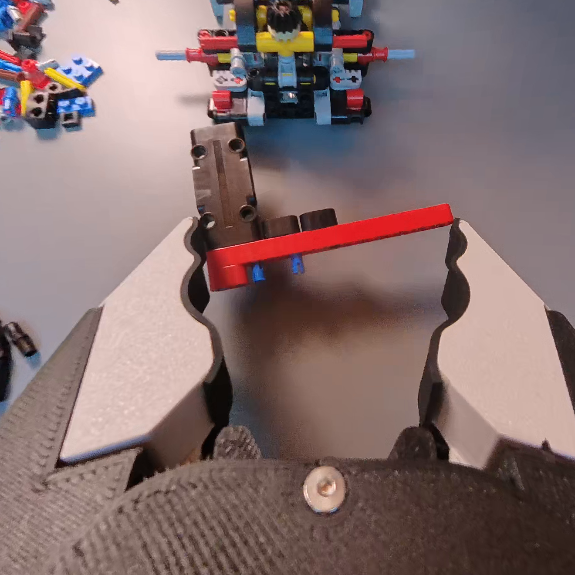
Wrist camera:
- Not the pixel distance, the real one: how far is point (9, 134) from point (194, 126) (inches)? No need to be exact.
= 4
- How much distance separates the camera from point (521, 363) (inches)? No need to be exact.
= 3
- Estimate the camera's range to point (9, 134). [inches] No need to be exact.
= 7
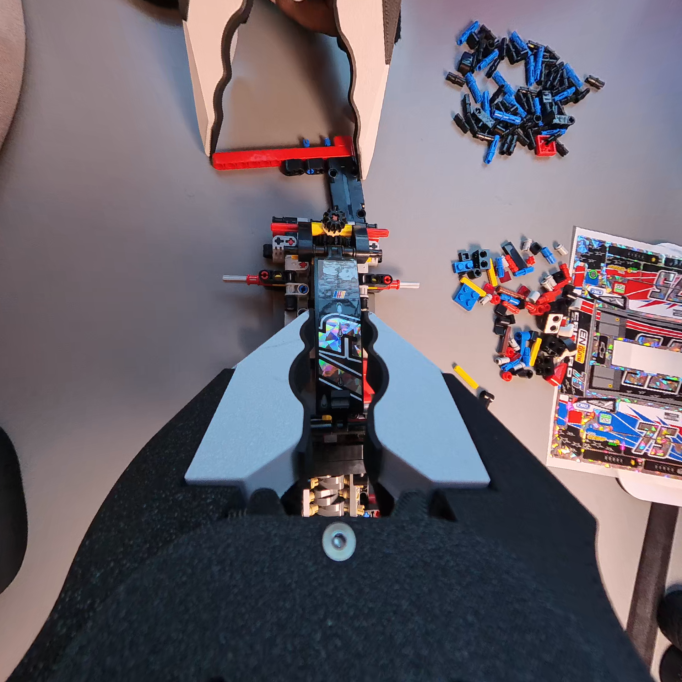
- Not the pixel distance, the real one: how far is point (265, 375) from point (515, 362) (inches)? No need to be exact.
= 8
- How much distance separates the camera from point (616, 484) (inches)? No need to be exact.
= 10
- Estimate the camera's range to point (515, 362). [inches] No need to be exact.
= 9
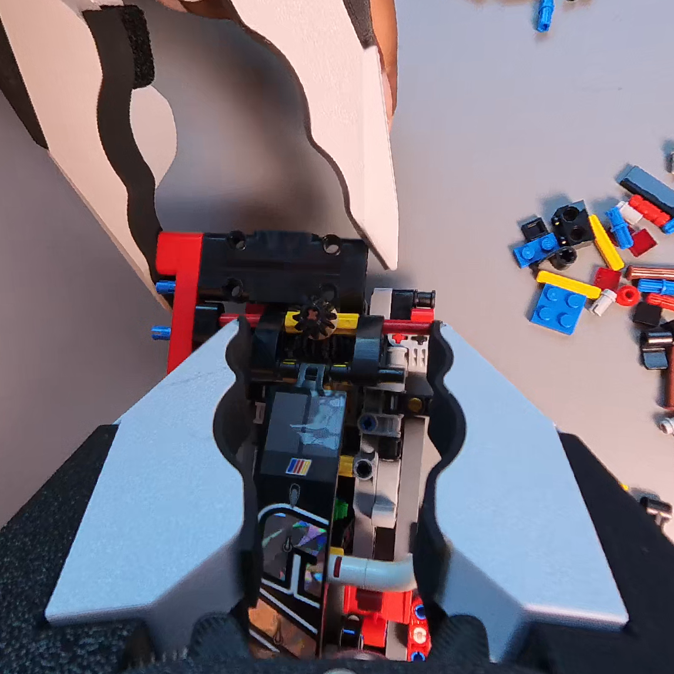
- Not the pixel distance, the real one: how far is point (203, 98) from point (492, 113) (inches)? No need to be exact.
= 5
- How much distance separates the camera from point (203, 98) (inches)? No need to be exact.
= 9
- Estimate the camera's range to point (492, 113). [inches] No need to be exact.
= 8
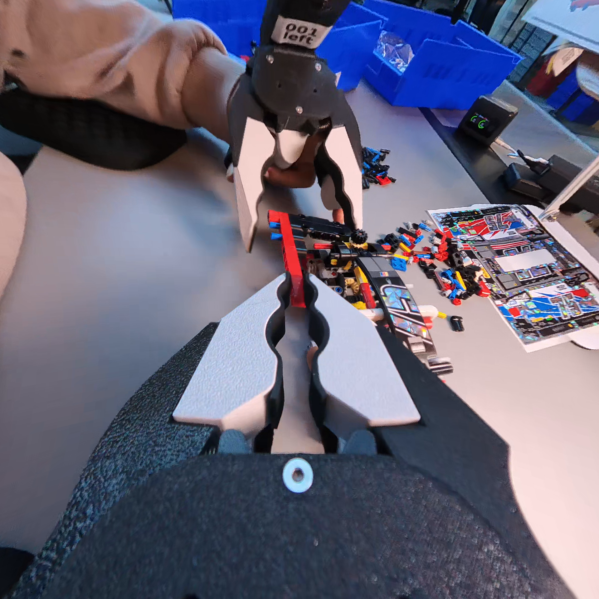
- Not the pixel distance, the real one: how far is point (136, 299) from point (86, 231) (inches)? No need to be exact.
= 3
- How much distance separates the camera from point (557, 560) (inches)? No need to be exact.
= 6
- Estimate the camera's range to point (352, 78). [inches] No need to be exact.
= 19
